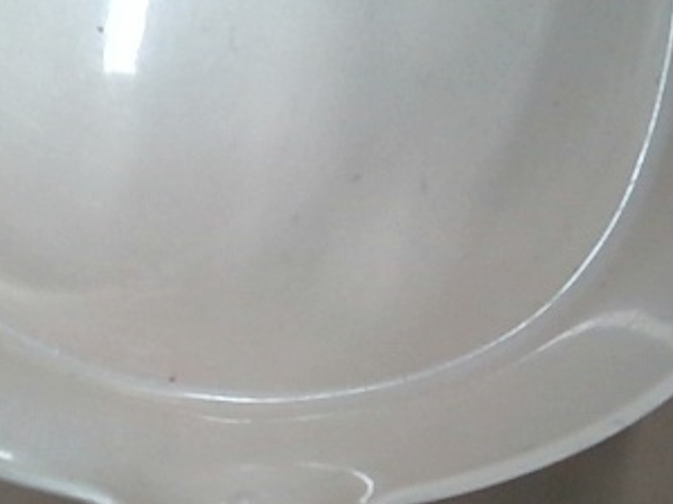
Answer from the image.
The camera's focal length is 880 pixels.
Q1. Who is nearer to the camera, the spot at (178, 106) or the spot at (631, 453)?
A1. The spot at (178, 106).

Q2. camera distance: the spot at (365, 93) less than the spot at (52, 383)?
A2. No.

Q3. Looking at this photo, what's the depth of the dustpan at (248, 145)? Report lengths in meters.
A3. 0.214 metres.

